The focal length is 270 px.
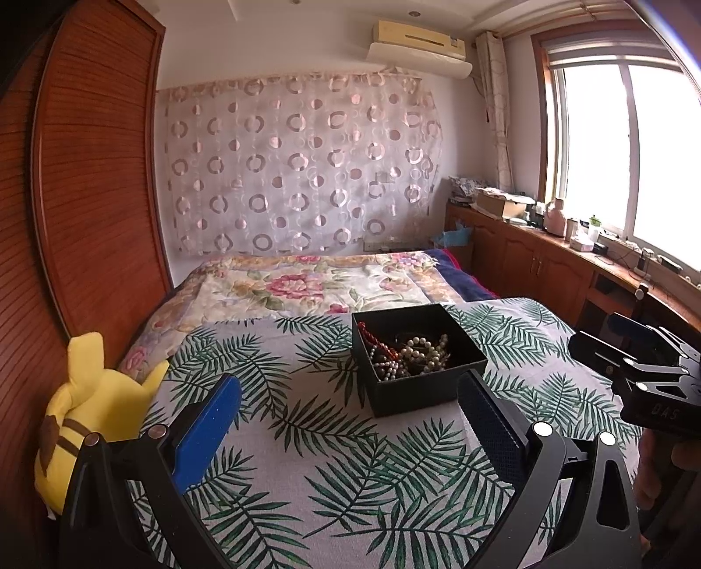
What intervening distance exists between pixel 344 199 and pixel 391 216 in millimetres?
420

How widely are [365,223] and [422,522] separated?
7.049 feet

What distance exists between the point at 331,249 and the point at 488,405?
217.4 centimetres

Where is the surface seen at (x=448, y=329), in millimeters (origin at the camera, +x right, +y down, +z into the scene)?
(130, 42, 338)

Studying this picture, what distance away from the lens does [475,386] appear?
3.72 inches

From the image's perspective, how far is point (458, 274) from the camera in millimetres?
1300

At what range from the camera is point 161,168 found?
62.09 inches

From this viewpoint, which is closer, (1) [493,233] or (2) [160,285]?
(2) [160,285]

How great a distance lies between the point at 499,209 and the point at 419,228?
77.0cm

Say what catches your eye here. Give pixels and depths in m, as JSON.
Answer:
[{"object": "bed", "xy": [307, 285], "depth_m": 1.222}, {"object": "palm-leaf cloth", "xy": [307, 438], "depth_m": 0.242}, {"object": "open jewelry box", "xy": [419, 359], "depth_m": 0.304}]

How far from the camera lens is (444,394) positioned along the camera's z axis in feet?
0.877

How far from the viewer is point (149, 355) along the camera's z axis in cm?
62.8

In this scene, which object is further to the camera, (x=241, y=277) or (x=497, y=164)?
(x=497, y=164)

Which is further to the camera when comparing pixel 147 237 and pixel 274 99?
pixel 274 99

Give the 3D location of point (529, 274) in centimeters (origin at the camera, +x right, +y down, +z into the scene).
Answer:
(107.9, -14.0, 135.7)

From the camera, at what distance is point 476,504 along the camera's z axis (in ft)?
0.543

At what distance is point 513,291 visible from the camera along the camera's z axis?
59.34 inches

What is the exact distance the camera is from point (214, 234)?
1941mm
